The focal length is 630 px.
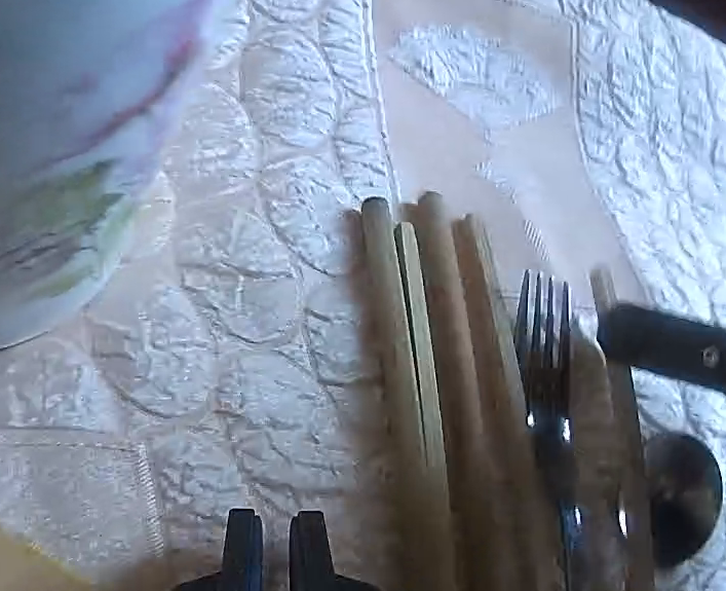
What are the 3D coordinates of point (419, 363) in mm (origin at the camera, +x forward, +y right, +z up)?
(169, 15, -18)

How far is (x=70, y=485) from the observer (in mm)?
121

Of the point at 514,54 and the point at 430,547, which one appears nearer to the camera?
the point at 430,547

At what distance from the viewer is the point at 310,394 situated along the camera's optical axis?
0.154 metres

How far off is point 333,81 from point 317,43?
0.015m

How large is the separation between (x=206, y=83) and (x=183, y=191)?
0.141 ft

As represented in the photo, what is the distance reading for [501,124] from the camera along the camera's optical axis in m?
0.238

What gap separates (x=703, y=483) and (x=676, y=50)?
0.237m

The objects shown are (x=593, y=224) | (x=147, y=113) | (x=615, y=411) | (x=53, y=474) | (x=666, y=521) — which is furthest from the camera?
(x=593, y=224)

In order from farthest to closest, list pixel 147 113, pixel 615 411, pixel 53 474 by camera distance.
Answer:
pixel 615 411, pixel 53 474, pixel 147 113

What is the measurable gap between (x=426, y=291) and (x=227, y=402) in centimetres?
6.9

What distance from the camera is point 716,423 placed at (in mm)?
212

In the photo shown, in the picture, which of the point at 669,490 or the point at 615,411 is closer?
the point at 669,490

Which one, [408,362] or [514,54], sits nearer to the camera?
[408,362]

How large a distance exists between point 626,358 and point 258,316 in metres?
0.109

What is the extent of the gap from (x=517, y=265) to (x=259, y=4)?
123 millimetres

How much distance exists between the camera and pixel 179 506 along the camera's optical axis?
12.7 cm

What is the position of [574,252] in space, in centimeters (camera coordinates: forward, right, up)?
(22.4, 7.8, 1.7)

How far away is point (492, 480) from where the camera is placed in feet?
0.507

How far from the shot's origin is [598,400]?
0.186m

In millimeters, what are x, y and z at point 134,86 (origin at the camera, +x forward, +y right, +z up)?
(84, -32, 31)

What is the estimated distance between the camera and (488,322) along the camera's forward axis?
18.3cm

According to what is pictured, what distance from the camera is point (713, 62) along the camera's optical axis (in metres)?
0.310
